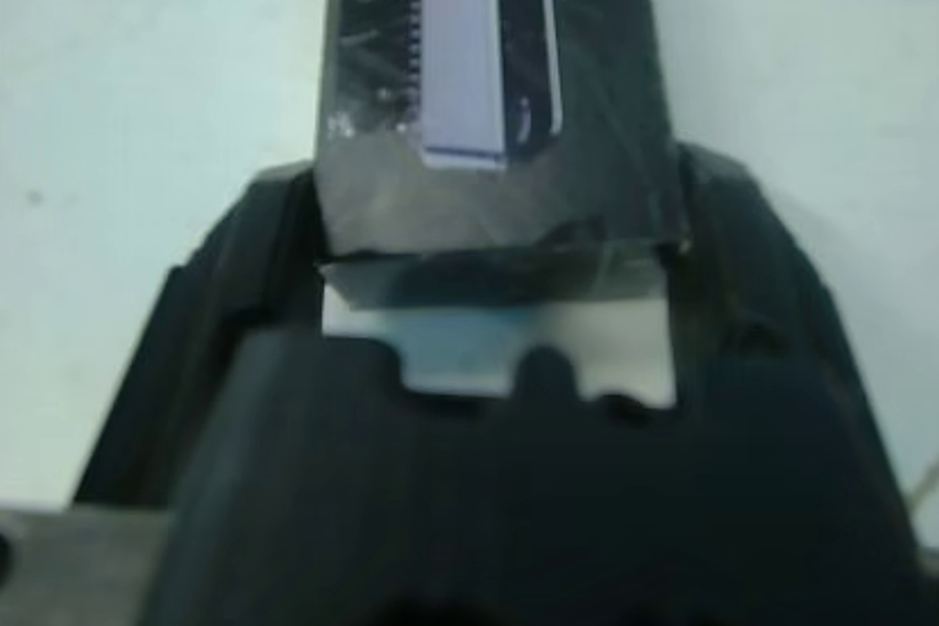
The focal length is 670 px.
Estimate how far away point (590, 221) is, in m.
0.095
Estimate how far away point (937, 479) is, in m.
0.106
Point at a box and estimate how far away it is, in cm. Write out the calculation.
Pixel: (497, 162)
Endpoints: (328, 40), (649, 11)
Size in pixels = √((649 − 328)² + (40 − 11)²) = 322 px
True size ≈ 5.2 cm
Distance = focal length × true size ÷ size in pixels = 670 × 5.2 ÷ 322 = 10.8 cm
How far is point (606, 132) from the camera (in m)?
0.099
